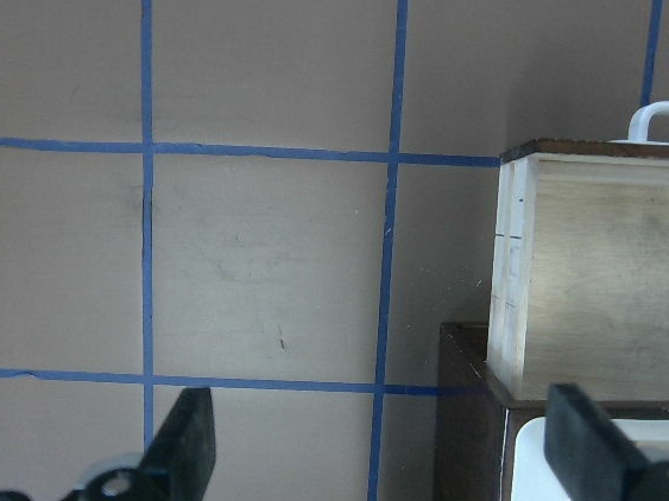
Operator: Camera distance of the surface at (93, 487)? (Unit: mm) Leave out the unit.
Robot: 97
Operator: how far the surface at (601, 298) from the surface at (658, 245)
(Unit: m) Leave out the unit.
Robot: 0.061
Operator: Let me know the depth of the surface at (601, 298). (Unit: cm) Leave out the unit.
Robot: 43.4
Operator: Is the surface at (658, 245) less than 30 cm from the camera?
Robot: No
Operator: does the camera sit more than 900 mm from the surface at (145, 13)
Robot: No
